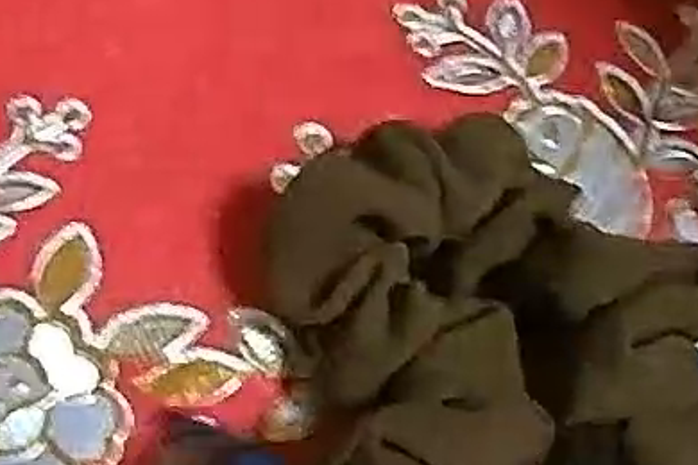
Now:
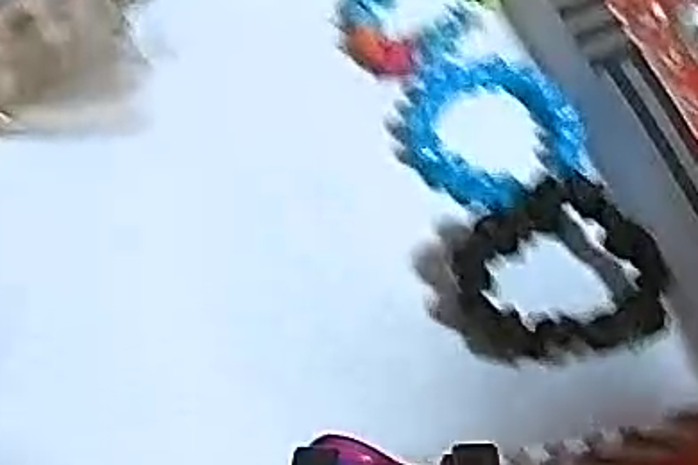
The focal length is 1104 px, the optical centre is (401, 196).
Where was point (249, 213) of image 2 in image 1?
out of view
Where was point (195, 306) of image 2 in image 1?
out of view
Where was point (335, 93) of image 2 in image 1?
out of view
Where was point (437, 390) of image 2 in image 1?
out of view
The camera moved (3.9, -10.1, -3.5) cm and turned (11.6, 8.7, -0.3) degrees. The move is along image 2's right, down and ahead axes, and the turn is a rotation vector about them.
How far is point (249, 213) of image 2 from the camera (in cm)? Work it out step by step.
Same point in image 1: out of view, so can't triangulate
Estimated depth ≈ 30.2 cm
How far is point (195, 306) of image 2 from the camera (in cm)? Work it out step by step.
Same point in image 1: out of view, so can't triangulate
Estimated depth ≈ 27.7 cm
